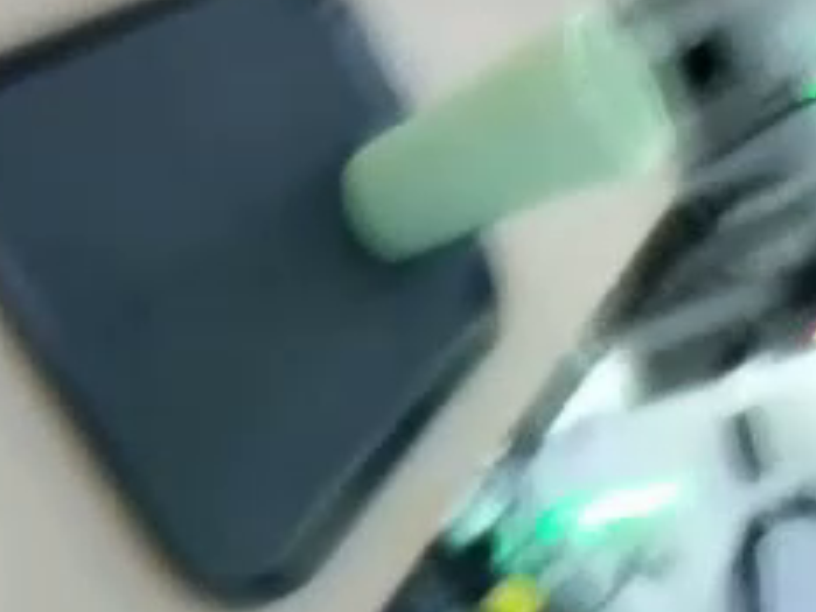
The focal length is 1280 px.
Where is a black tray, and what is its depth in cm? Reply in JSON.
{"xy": [141, 159], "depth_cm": 57.4}
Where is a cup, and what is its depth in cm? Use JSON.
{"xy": [572, 113], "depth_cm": 59.8}
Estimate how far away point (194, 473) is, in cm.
54.3
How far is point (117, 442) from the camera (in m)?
0.500
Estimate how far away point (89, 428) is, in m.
0.505
